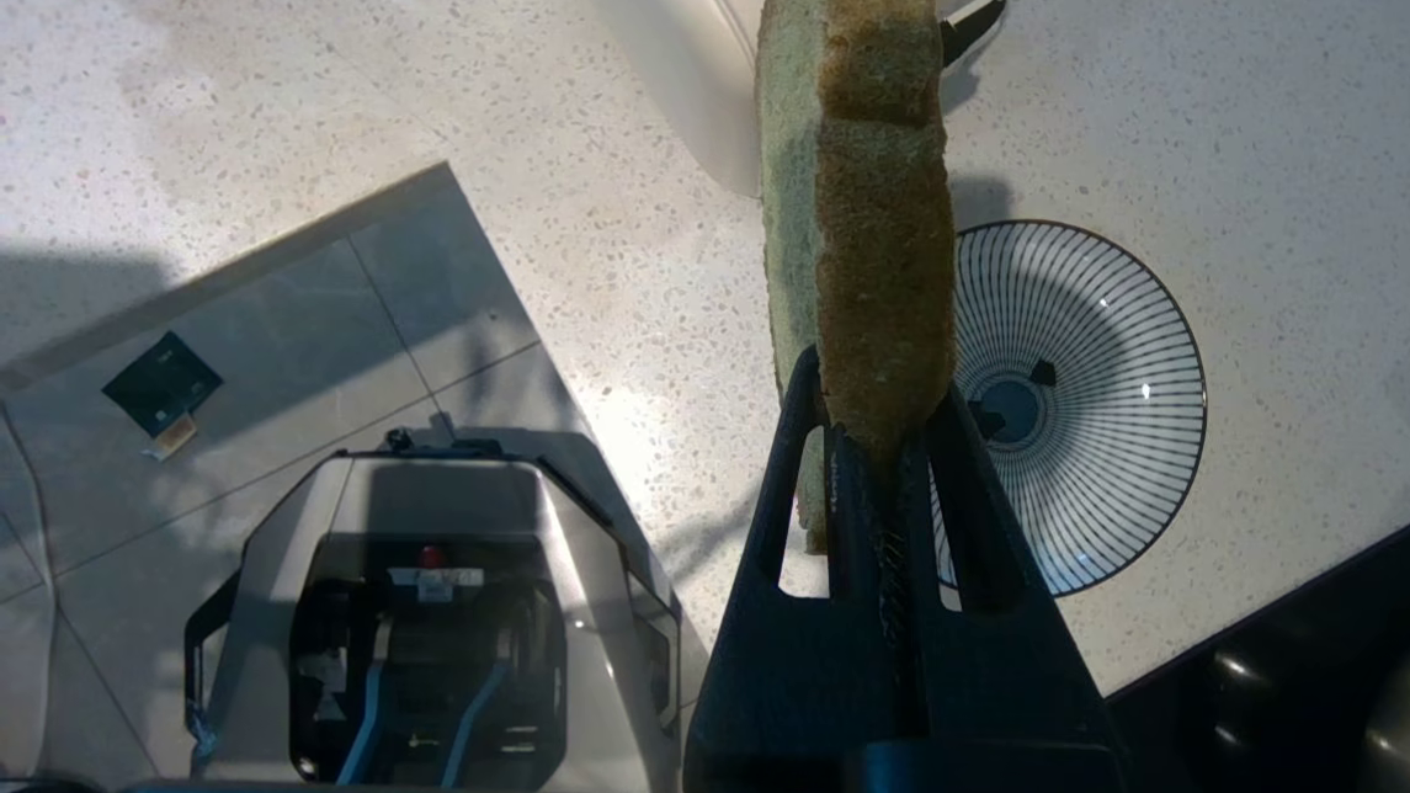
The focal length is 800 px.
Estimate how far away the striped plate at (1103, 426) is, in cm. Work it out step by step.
Actual span ≈ 16.6 cm
Opposite edges: (1013, 221), (1154, 540)
Span in the image = √((1154 - 1013)² + (540 - 221)²) = 349 px
Distance from the camera = focal length · actual span / span in the image = 800 · 16.6 / 349 = 38.1 cm
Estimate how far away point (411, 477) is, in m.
0.980
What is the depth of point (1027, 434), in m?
0.394
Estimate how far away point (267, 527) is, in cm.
94.9
